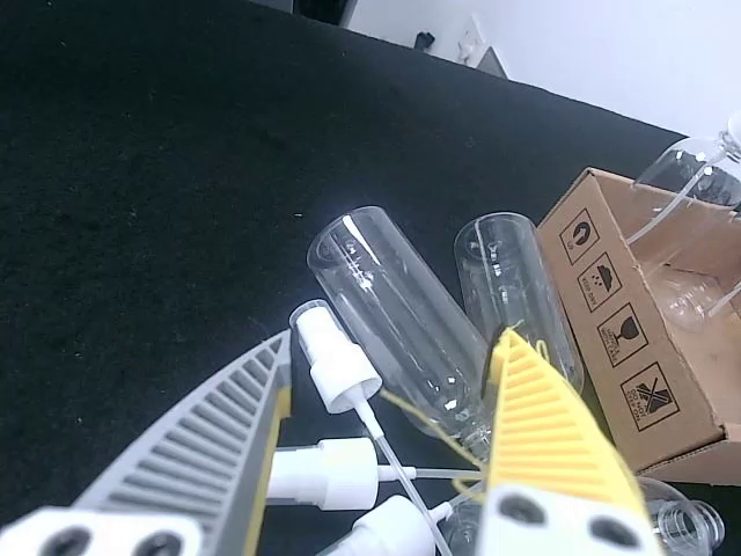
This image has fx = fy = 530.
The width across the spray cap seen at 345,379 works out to 1.8 centimeters.
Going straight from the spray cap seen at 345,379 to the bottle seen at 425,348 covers 3.2 centimeters.
